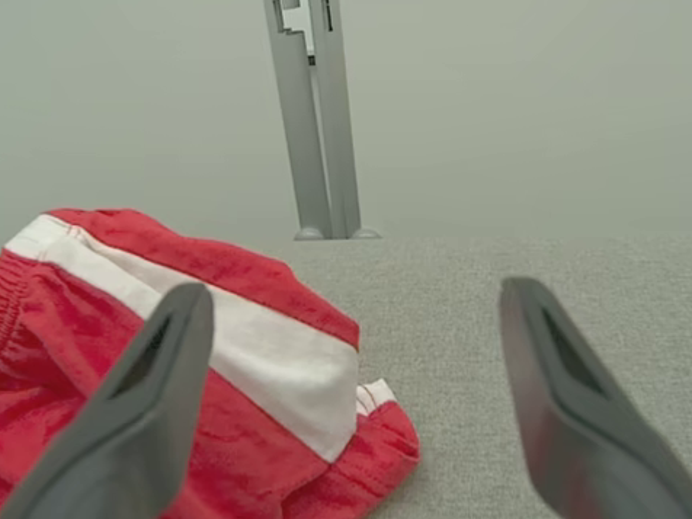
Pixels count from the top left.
How far is the spot at pixel (526, 306) from me, looking through this camera? Around 0.102 meters.
How far is the spot at pixel (93, 301) from me, looking through this camera? Around 0.228 meters.
How far is the spot at pixel (502, 505) from me, looking through this camera? Around 0.271 meters.
How far is the spot at pixel (138, 415) from me, looking through this camera? Around 0.083 meters.
How far is the spot at pixel (45, 54) from me, looking through this camera? Around 0.817 meters.
How far is the spot at pixel (214, 172) from me, looking through this camera? Around 0.854 meters.
how far between the spot at pixel (433, 372) and the spot at pixel (214, 172) Around 0.567 meters.
